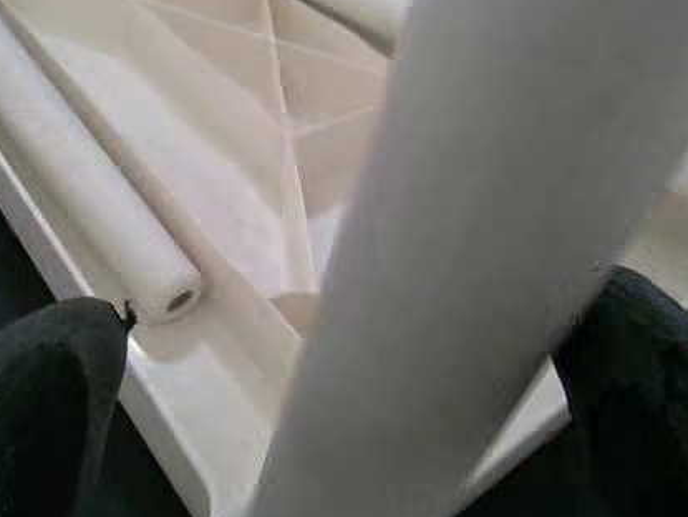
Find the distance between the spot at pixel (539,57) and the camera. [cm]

6.4

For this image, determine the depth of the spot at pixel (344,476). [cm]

9.6

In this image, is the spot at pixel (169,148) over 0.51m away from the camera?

no

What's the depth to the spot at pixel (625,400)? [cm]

7.8

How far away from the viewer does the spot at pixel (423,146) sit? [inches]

2.9

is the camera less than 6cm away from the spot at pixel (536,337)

no

